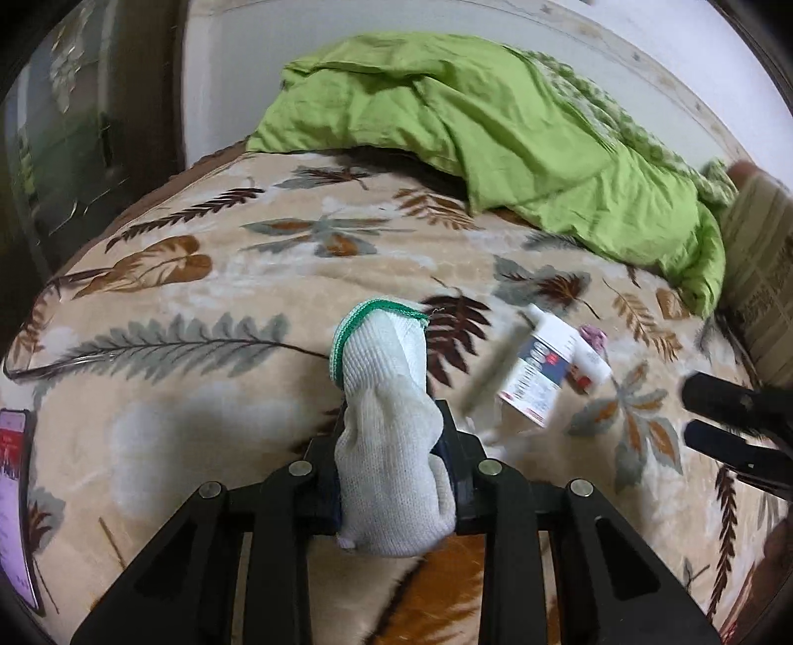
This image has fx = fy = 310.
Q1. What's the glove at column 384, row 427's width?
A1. 2.9 cm

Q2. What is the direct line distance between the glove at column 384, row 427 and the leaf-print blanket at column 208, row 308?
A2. 19.9 cm

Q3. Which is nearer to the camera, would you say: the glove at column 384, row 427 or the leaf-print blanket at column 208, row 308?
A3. the glove

